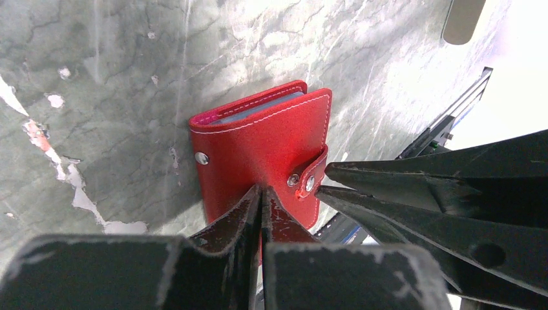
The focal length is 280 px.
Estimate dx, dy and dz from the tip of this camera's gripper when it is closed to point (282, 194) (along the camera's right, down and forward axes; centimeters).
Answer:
(1.2, 0.4, 1.2)

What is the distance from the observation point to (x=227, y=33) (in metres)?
0.11

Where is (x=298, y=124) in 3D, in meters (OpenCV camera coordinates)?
(0.013, -0.016, 0.144)

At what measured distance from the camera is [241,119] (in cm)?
11.8

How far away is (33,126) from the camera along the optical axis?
0.269ft

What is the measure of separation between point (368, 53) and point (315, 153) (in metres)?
0.09

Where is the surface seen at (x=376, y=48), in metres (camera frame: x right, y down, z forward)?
(0.074, -0.078, 0.199)

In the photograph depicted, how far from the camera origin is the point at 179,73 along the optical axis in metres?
0.11

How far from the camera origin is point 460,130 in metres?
0.57

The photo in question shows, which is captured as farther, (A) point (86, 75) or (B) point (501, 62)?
(B) point (501, 62)

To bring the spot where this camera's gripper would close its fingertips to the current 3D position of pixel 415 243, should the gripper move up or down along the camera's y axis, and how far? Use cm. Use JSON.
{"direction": "down", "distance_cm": 2.3}

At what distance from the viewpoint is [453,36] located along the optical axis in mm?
266

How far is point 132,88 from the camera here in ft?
0.32

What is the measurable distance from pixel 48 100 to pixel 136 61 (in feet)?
0.09

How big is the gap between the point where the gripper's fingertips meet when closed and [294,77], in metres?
0.06

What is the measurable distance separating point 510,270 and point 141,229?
140 mm

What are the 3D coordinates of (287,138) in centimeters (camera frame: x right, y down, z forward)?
(0.7, -0.9, 14.3)

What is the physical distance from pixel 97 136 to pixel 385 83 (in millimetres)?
215

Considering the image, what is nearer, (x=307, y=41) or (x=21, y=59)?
(x=21, y=59)

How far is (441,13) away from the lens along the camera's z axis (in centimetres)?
25.3

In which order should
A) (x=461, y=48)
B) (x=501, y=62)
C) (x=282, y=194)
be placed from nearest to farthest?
(x=282, y=194) < (x=461, y=48) < (x=501, y=62)

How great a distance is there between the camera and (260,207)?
0.13 m

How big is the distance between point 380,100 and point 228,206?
171 millimetres

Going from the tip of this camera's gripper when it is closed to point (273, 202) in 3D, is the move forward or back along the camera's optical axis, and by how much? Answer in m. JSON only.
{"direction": "back", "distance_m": 0.035}

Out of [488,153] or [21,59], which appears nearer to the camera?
[21,59]

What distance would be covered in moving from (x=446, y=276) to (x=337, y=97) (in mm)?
121

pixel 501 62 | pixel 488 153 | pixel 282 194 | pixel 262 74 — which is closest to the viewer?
pixel 488 153
